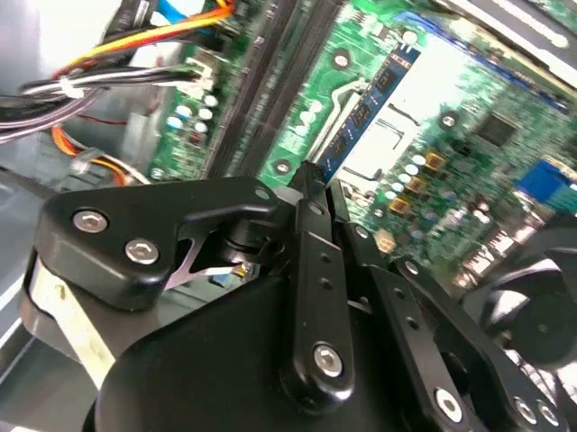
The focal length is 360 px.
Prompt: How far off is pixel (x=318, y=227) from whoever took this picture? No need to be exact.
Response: approx. 11 centimetres

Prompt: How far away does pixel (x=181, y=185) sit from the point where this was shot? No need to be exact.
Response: approx. 10 centimetres

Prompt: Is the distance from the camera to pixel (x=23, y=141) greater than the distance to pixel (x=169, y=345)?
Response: yes

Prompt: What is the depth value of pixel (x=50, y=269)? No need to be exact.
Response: approx. 7 centimetres

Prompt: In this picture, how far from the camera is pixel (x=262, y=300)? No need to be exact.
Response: approx. 8 centimetres

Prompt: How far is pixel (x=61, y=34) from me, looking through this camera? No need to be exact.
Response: approx. 22 centimetres

